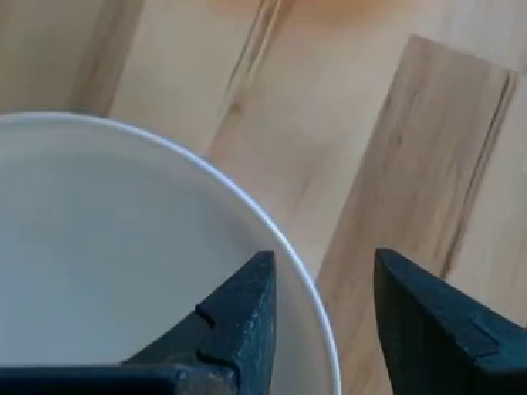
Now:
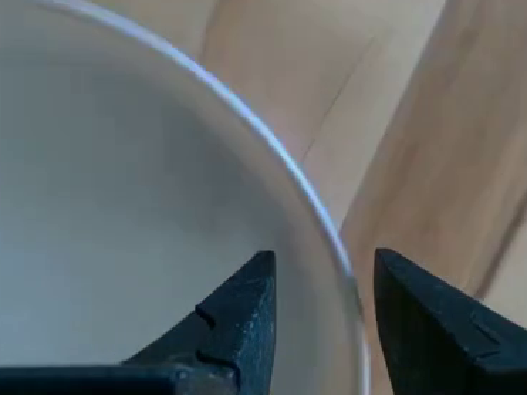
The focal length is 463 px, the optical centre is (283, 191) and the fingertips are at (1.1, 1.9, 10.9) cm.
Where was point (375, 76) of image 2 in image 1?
[334, 168]
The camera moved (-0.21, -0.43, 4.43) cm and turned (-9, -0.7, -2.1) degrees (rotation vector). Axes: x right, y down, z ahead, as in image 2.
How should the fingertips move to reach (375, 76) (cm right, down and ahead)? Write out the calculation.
In image 1: (334, 168)
Lens distortion: small
Corrected for the turn = (334, 168) rotated by (9, 0.7, 2.1) degrees = (343, 96)
Shift in x = 343 - 375 = -32 px
Pixels from centre = 343 - 283 = 60 px
Depth = (focal length * move right - pixels from centre * move ahead) / shift = (463 * (-0.21) - 60 * 4.43) / (-32) = (-97.23 - 265.8) / (-32) = -363.03 / (-32) = 11.3 cm
Right of the camera = (x - centre x) * depth / focal length = (375 - 283) * 11.3 / 463 = 2.2 cm
Down from the camera = (y - centre y) * depth / focal length = (76 - 191) * 11.3 / 463 = -2.8 cm
Offset = (right, down, depth) - fingertips = (2.2, -2.8, 11.3) - (1.1, 1.9, 10.9) = (1.1, -4.7, 0.4) cm
Between the fingers? no
